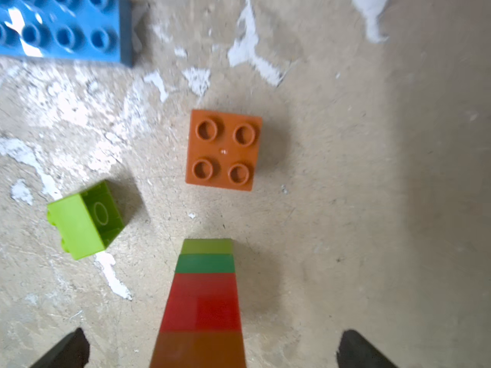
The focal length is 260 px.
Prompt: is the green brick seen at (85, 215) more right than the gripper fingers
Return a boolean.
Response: false

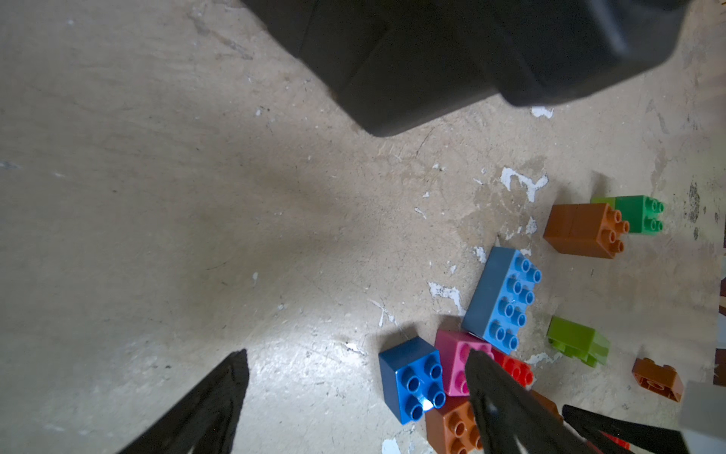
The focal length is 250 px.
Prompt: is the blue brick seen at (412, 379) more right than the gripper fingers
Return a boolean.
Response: true

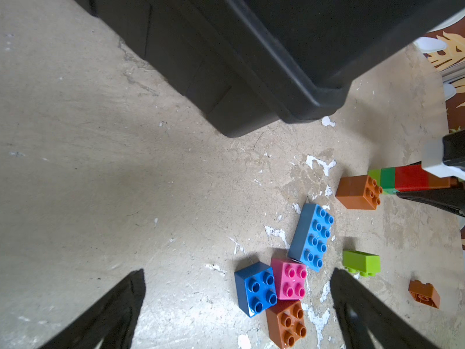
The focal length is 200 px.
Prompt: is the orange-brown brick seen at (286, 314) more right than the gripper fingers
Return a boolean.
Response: true

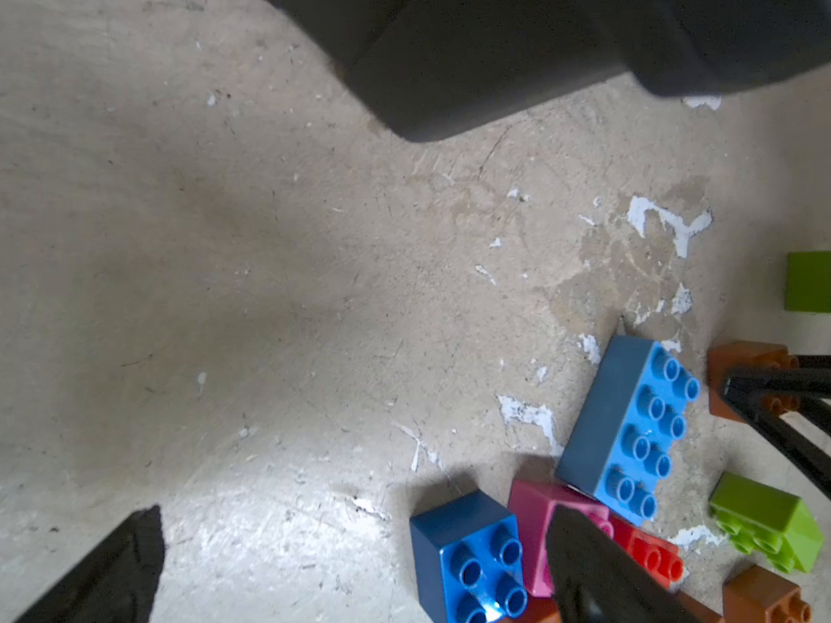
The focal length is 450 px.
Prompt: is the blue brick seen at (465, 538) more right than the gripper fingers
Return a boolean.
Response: true

